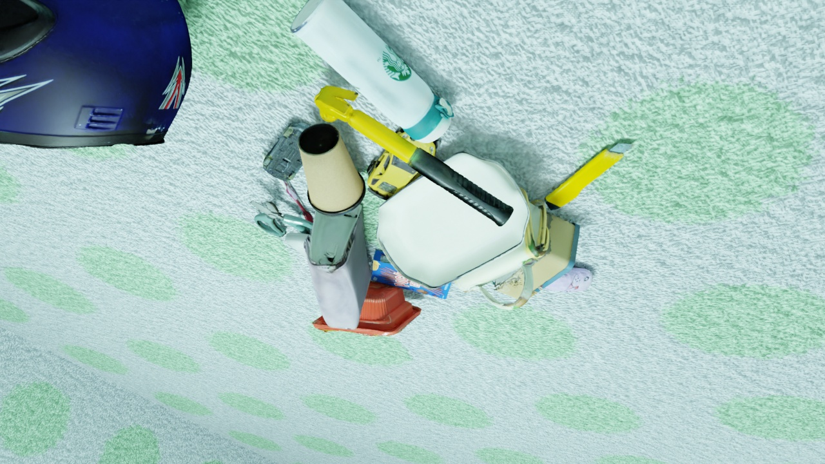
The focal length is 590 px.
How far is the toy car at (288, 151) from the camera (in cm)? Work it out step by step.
Opposite edges: (308, 125), (272, 175)
Real span across the view ≈ 9.6 cm
Apparent span = sqrt((308 - 272)^2 + (175 - 125)^2) = 62 px
Depth = focal length * real span / apparent span = 590 * 9.6 / 62 = 91.4 cm
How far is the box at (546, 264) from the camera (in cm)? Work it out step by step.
Opposite edges: (571, 222), (515, 297)
Real span across the view ≈ 15.1 cm
Apparent span = sqrt((571 - 515)^2 + (297 - 222)^2) = 94 px
Depth = focal length * real span / apparent span = 590 * 15.1 / 94 = 94.8 cm
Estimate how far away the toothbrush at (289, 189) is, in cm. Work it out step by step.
Opposite edges: (267, 157), (312, 221)
Real span across the view ≈ 13.5 cm
Apparent span = sqrt((312 - 267)^2 + (221 - 157)^2) = 78 px
Depth = focal length * real span / apparent span = 590 * 13.5 / 78 = 102.1 cm
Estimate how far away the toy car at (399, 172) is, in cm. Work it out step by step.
Opposite edges: (433, 142), (385, 199)
Real span across the view ≈ 11.2 cm
Apparent span = sqrt((433 - 385)^2 + (199 - 142)^2) = 75 px
Depth = focal length * real span / apparent span = 590 * 11.2 / 75 = 88.1 cm
